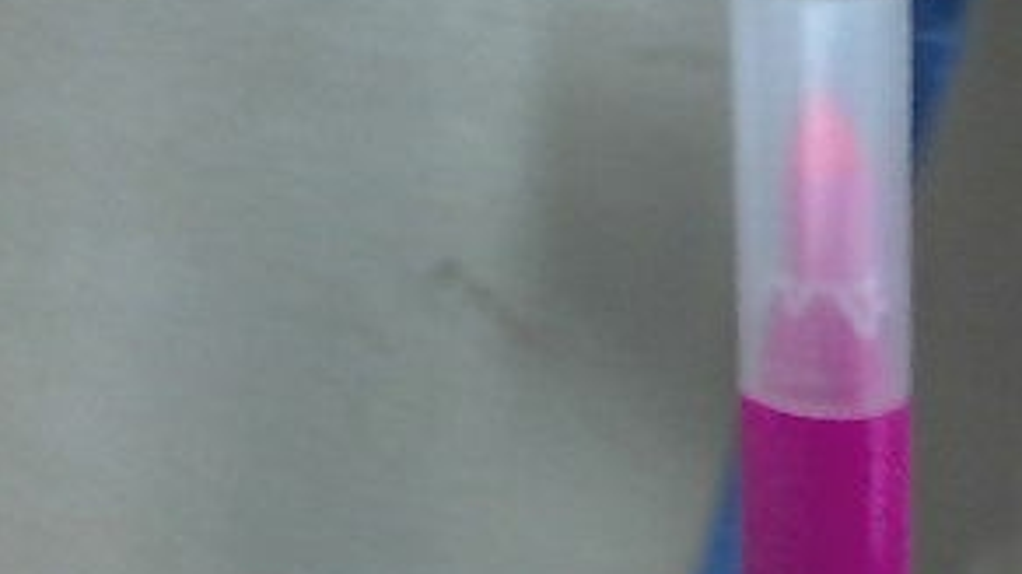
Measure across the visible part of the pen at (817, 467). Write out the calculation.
Physical size ≈ 1.4 cm
Endpoints: (743, 467), (908, 467)
Size in pixels = 908 − 743 = 165 px
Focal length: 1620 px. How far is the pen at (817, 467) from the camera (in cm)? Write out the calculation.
Distance = focal length × physical size / size in pixels = 1620 × 1.4 / 165 = 13.7 cm
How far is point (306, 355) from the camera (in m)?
0.191
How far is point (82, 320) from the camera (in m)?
0.191
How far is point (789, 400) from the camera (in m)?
0.137
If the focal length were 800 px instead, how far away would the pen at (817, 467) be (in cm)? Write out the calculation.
Distance = focal length × physical size / size in pixels = 800 × 1.4 / 165 = 6.8 cm
